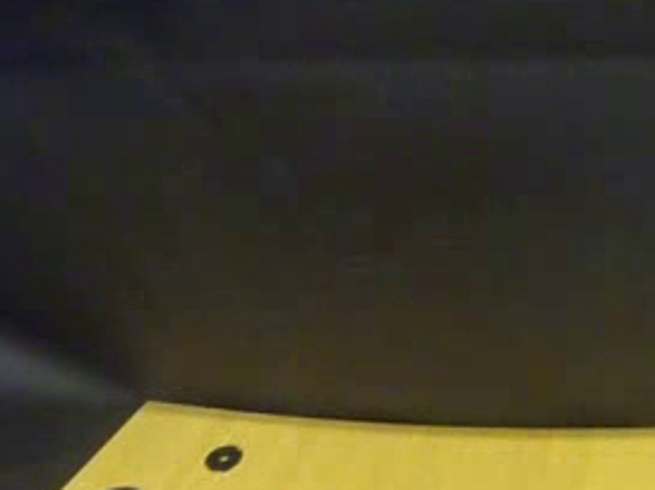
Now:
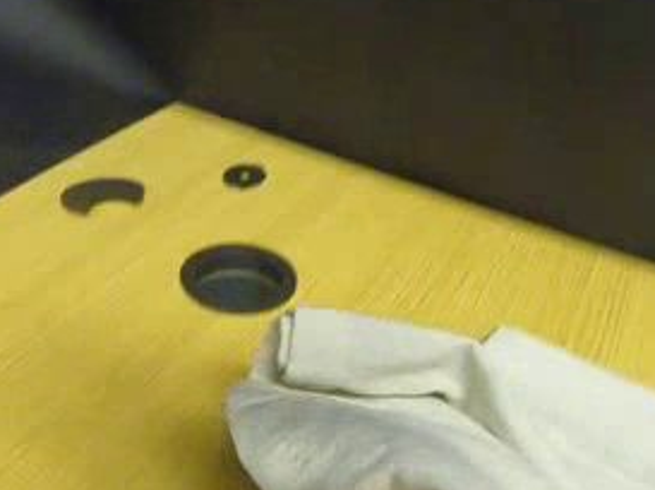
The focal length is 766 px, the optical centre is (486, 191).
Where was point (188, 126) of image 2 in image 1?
[163, 421]
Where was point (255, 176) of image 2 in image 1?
[233, 456]
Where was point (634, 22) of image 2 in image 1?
[482, 262]
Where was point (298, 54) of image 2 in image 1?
[223, 347]
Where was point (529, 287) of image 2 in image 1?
out of view
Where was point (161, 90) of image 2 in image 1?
[129, 395]
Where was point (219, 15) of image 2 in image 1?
[144, 330]
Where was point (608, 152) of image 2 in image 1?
[516, 362]
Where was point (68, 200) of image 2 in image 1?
out of view
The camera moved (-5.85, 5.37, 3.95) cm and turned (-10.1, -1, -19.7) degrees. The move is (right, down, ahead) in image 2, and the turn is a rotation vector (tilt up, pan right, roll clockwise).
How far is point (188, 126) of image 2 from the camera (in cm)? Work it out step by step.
In image 1: (163, 421)
Lens distortion: too large to triangulate
Estimated depth ≈ 45.0 cm
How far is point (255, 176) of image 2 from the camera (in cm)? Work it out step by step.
In image 1: (233, 456)
Lens distortion: too large to triangulate
Estimated depth ≈ 41.1 cm
